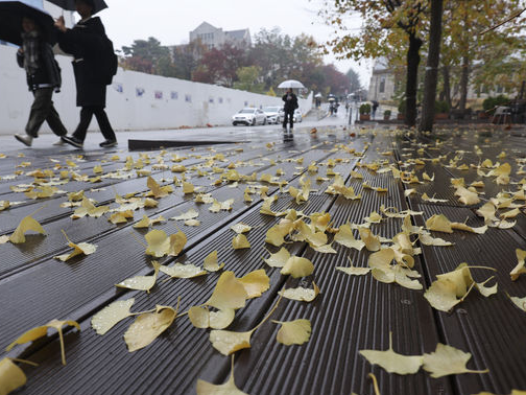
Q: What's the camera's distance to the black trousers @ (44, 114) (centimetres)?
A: 472.5
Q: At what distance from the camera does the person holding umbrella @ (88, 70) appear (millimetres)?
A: 4587
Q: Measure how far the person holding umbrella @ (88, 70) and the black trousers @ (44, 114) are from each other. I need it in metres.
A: 0.731
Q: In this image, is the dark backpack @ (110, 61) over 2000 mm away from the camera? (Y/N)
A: Y
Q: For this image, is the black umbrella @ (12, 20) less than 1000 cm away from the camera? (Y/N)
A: Y
